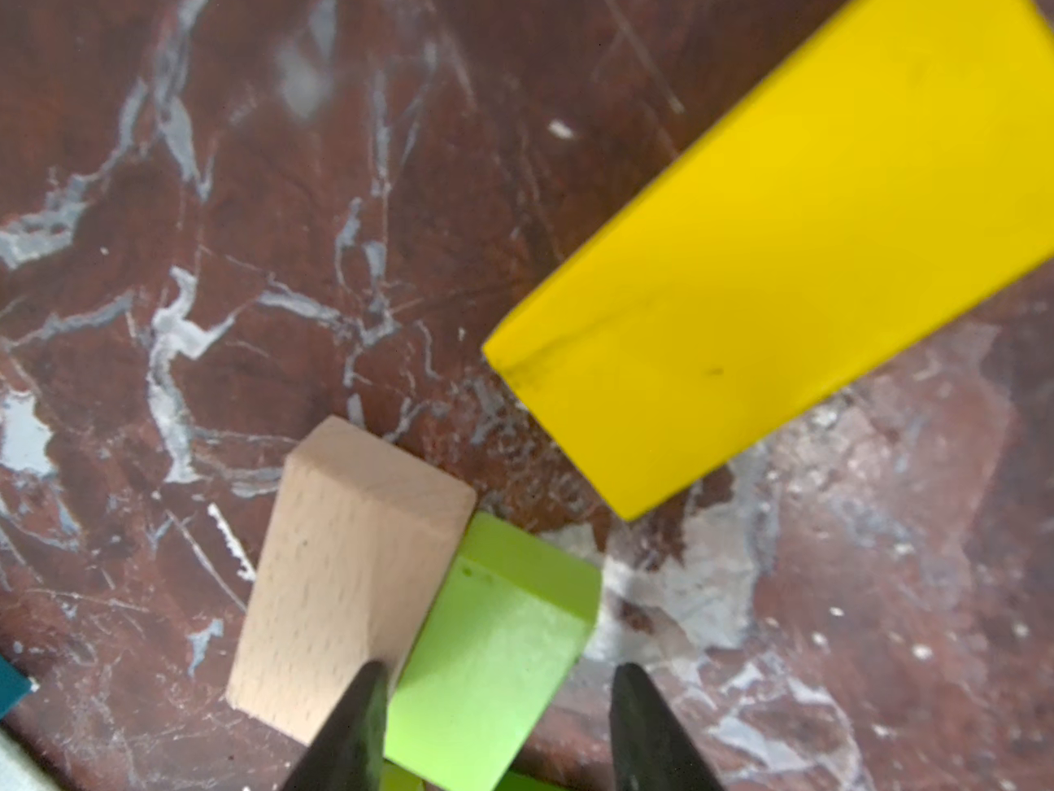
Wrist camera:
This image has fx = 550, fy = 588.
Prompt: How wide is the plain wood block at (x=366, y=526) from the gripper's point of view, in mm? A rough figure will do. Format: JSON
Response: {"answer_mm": 29}

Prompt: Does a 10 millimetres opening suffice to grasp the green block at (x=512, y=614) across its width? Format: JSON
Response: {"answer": false}

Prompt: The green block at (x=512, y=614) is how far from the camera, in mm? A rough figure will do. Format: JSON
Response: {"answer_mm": 86}

